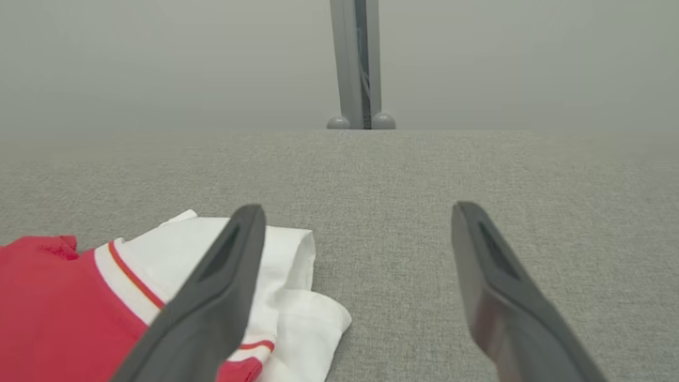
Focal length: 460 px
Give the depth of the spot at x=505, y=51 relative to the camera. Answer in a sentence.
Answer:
In this image, the depth of the spot at x=505, y=51 is roughly 66.8 cm.
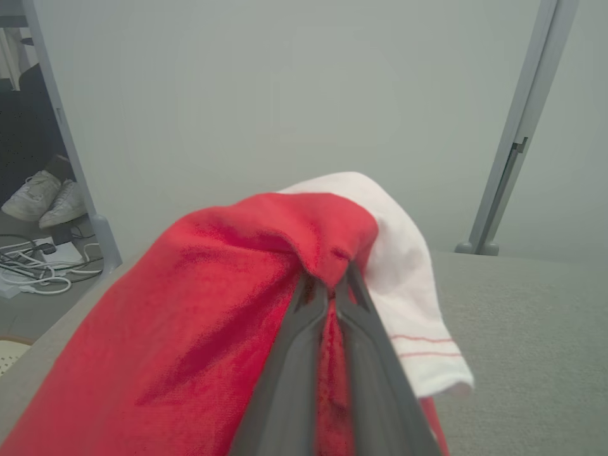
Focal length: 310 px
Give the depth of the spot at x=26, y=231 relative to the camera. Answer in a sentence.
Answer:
In this image, the depth of the spot at x=26, y=231 is roughly 127.3 cm.
